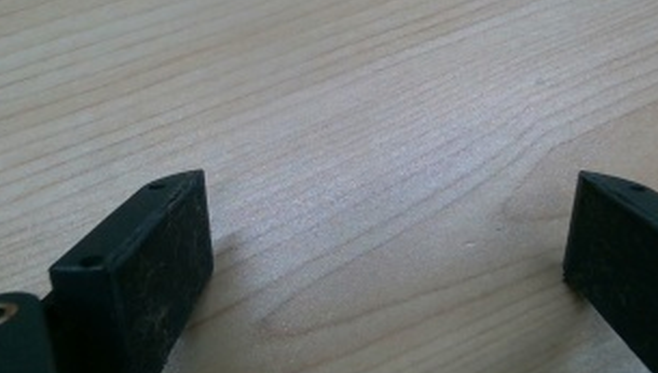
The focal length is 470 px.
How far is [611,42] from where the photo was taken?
0.13 m

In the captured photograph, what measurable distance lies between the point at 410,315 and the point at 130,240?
58 mm

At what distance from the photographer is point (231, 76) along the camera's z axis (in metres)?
0.13

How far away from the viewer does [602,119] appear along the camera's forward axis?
0.386 ft

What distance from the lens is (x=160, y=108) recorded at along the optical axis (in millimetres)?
123

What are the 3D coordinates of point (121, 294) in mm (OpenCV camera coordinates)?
(-27, 14, 62)

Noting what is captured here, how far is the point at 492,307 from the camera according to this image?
98mm

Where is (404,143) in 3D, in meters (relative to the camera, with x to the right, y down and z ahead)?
(0.019, -0.011, 0.117)

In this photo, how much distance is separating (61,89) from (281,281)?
8.2 cm

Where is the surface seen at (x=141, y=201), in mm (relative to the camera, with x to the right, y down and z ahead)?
(-30, 2, 77)

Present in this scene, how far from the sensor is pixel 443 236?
0.345ft

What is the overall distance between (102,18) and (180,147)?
54mm

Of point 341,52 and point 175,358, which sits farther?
point 341,52

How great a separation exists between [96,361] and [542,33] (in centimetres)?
13.4

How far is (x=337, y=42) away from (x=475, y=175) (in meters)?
0.06

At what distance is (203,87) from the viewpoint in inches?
4.96

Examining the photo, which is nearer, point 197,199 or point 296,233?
point 197,199

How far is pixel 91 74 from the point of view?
129mm

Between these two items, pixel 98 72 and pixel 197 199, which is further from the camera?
pixel 98 72

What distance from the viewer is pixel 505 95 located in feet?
0.40

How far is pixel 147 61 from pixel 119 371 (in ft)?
0.30

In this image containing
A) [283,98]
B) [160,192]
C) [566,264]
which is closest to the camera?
[160,192]

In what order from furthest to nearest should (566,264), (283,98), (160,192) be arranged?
(283,98) > (566,264) > (160,192)
